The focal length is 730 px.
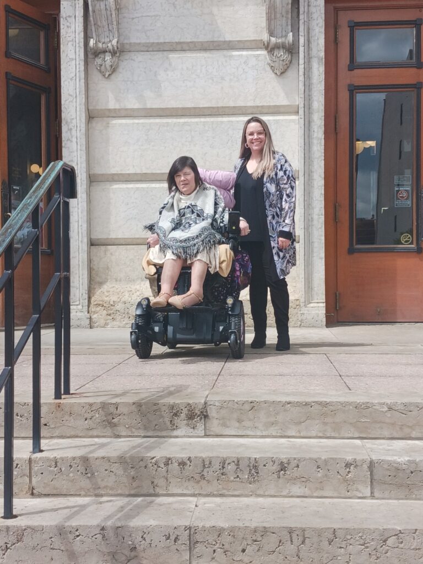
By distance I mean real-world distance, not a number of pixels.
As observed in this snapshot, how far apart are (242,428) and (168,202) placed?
221cm

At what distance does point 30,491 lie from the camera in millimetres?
3270

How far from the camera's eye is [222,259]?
4938 mm

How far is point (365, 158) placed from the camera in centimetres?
778

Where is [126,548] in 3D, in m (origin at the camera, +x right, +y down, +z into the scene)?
(-0.33, 1.04, 2.83)

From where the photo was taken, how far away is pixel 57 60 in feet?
26.9

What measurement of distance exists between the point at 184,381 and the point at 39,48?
17.6 ft

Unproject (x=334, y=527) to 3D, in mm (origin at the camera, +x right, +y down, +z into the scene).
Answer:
(468, 933, 2764)

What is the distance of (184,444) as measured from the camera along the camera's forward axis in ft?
11.1

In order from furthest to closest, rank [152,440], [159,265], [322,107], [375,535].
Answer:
[322,107]
[159,265]
[152,440]
[375,535]

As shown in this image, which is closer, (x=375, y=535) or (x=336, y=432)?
(x=375, y=535)

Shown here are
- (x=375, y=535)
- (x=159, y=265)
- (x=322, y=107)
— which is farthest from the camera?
(x=322, y=107)

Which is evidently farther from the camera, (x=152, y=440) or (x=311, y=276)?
(x=311, y=276)

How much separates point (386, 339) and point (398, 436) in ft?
9.91

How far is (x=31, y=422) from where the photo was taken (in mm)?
3611

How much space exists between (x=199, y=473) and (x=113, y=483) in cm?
39

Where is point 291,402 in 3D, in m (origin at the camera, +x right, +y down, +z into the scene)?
(0.38, 0.57, 3.46)

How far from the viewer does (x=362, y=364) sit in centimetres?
475

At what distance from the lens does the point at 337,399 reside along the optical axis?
3.48m

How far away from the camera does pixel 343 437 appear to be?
345 cm

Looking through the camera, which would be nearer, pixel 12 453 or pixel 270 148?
pixel 12 453

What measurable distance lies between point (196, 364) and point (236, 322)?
0.40 metres

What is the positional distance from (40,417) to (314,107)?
5.00 meters
